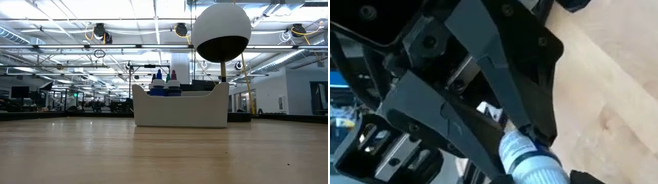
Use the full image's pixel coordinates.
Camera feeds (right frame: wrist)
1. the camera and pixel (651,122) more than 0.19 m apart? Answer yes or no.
yes
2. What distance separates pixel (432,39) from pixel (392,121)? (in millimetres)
Approximately 47 mm.
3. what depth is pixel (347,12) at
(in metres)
About 0.164 m from the camera.
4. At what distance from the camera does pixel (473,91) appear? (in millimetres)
189 mm from the camera.
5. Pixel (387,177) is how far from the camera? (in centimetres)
It's about 20.0 cm away.
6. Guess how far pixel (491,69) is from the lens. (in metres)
0.140 m or so.
